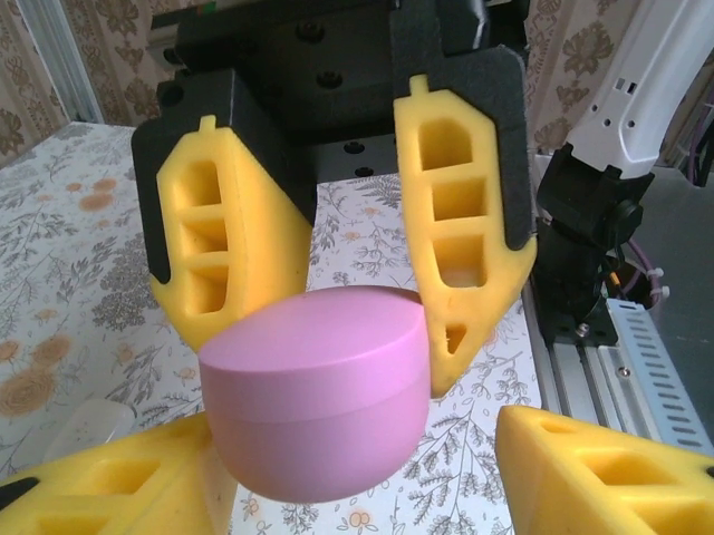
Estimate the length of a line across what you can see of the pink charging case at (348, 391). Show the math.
True size: about 3.6 cm
Edge pixels: (207, 413), (428, 379)
Size in pixels = sqrt((428 - 207)^2 + (413 - 379)^2) = 224 px
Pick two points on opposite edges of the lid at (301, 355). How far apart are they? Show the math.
True size: about 3.7 cm
Edge pixels: (200, 370), (427, 338)
Size in pixels = sqrt((427 - 200)^2 + (370 - 338)^2) = 229 px
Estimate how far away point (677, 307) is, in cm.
46.6
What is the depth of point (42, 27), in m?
0.672
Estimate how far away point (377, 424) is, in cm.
6.4
